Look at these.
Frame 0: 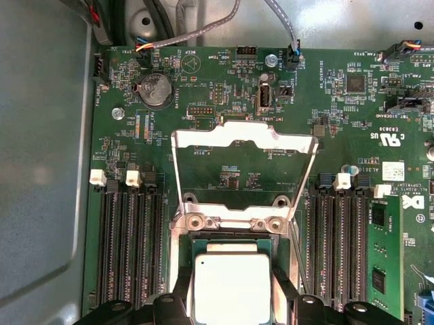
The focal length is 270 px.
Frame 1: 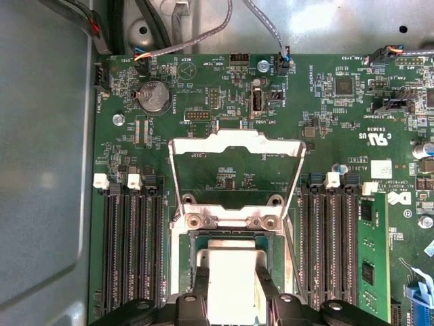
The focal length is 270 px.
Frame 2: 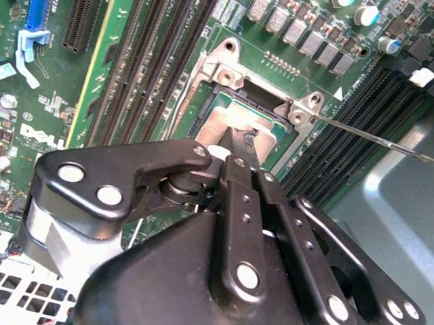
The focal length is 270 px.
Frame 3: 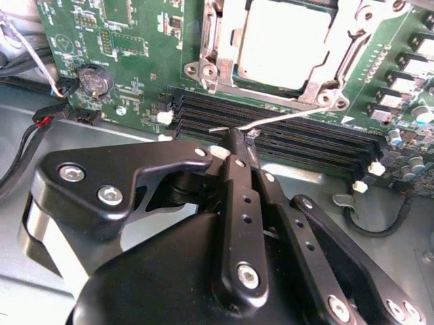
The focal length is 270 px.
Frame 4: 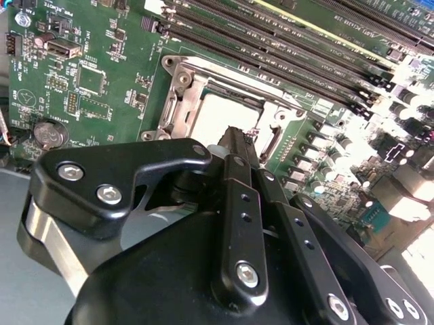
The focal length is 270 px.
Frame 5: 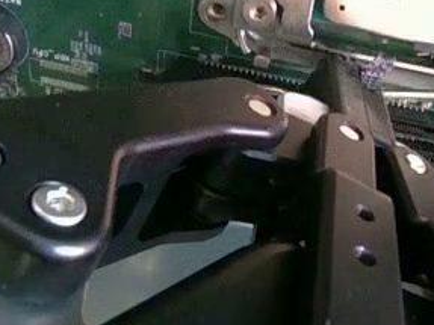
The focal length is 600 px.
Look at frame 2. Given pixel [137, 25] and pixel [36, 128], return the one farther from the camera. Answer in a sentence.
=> Measured from the camera, the farther of pixel [137, 25] and pixel [36, 128] is pixel [36, 128].
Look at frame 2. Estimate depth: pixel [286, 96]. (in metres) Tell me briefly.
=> The distance from the camera to pixel [286, 96] is 0.143 m.
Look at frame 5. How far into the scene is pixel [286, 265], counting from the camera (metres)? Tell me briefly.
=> Pixel [286, 265] appears at a camera distance of 0.085 m.
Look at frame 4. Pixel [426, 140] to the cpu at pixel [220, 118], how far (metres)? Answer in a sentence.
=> A straight line from pixel [426, 140] to the cpu at pixel [220, 118] would be 0.139 m long.
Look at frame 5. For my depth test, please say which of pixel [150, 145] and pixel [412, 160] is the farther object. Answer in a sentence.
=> Comparing pixel [150, 145] with pixel [412, 160], the object at greater depth is pixel [412, 160].
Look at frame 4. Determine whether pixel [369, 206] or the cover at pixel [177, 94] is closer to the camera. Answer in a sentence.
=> Looking at pixel [369, 206] and the cover at pixel [177, 94], what sits nearer the lens is the cover at pixel [177, 94].
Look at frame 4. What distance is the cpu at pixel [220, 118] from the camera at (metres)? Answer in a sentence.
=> The camera sees the cpu at pixel [220, 118] at a depth of 0.180 m.
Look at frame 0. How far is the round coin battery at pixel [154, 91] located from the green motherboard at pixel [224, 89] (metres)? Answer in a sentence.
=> The real-world distance between the round coin battery at pixel [154, 91] and the green motherboard at pixel [224, 89] is approximately 0.043 m.
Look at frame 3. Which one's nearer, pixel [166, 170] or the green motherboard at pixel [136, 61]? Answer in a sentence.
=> Between pixel [166, 170] and the green motherboard at pixel [136, 61], the lens is nearest to pixel [166, 170].
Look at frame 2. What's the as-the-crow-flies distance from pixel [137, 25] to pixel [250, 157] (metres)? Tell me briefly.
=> Pixel [137, 25] and pixel [250, 157] are 0.083 m apart.
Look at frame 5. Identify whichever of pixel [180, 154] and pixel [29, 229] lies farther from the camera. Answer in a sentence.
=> Between pixel [29, 229] and pixel [180, 154], the one that lies farther from the camera is pixel [180, 154].
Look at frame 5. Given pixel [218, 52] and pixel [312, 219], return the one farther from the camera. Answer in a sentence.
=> When pixel [218, 52] and pixel [312, 219] are compared by camera distance, the farther is pixel [218, 52].
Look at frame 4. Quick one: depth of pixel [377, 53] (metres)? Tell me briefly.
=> The z-distance from the camera to pixel [377, 53] is 0.166 m.
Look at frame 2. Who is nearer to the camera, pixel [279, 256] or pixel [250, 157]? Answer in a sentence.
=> Between pixel [279, 256] and pixel [250, 157], the one more in the foreground is pixel [279, 256].
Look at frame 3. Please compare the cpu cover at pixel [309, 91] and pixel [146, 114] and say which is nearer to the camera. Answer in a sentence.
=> Looking at the cpu cover at pixel [309, 91] and pixel [146, 114], the camera sits closer to the cpu cover at pixel [309, 91].
